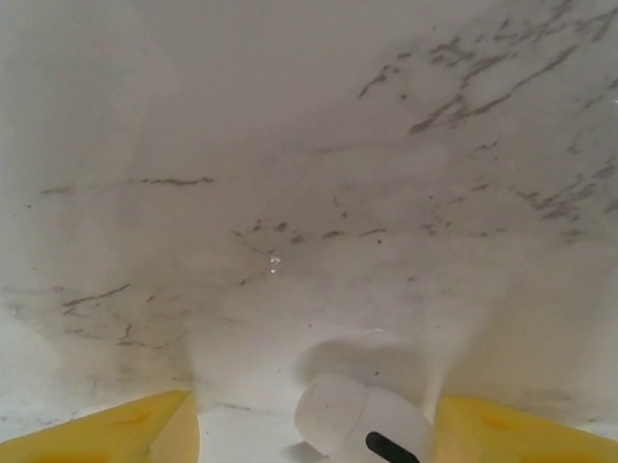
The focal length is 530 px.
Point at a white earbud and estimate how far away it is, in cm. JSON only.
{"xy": [375, 439], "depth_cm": 8.1}
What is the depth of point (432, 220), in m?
0.073
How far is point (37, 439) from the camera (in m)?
0.072
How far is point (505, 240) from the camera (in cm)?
7.4
